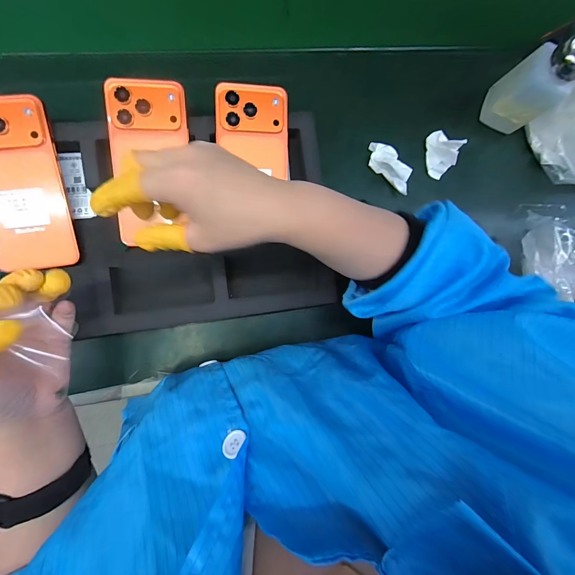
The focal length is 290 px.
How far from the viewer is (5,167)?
284mm

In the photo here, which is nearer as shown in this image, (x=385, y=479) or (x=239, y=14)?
(x=385, y=479)

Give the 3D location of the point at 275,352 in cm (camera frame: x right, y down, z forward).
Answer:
(-1.2, 6.7, 29.8)

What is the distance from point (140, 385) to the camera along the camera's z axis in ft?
1.07

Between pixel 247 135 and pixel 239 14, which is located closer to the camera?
pixel 247 135

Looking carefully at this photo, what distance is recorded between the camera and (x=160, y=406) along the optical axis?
246 mm

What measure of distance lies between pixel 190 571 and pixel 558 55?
535 millimetres

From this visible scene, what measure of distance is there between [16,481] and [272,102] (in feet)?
1.32

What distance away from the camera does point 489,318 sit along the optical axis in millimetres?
199

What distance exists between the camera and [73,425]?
24.9cm

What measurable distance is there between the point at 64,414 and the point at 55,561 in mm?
102

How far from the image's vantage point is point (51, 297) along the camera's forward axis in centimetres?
22.3

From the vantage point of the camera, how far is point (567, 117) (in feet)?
1.19

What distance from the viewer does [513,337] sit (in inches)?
7.34

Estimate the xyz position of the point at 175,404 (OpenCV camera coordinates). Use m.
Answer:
(-0.096, 0.100, 0.247)

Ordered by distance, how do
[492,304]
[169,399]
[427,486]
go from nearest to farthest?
[427,486]
[492,304]
[169,399]

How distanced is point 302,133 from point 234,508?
347 mm

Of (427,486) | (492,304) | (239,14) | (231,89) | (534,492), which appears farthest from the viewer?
(239,14)

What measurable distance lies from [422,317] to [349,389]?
81mm

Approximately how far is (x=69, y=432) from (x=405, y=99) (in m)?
0.53

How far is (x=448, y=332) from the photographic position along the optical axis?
0.21 meters

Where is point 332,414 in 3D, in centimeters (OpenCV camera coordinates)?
(3.3, 9.5, 21.7)

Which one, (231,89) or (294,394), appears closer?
(294,394)
